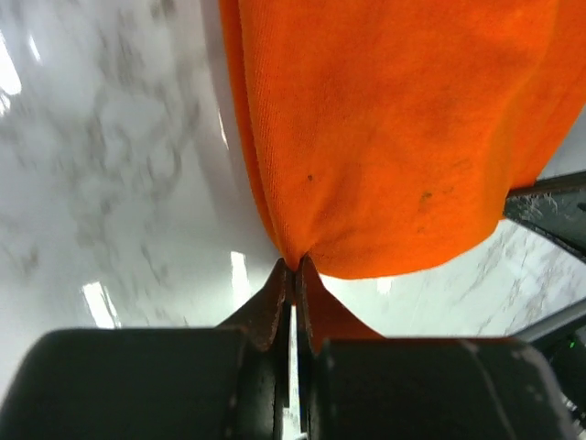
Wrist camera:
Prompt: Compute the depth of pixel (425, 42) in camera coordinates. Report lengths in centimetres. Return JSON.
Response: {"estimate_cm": 11.7}

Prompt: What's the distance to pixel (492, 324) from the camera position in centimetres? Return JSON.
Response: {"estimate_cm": 31.8}

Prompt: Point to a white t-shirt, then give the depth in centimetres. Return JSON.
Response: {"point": null, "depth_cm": null}

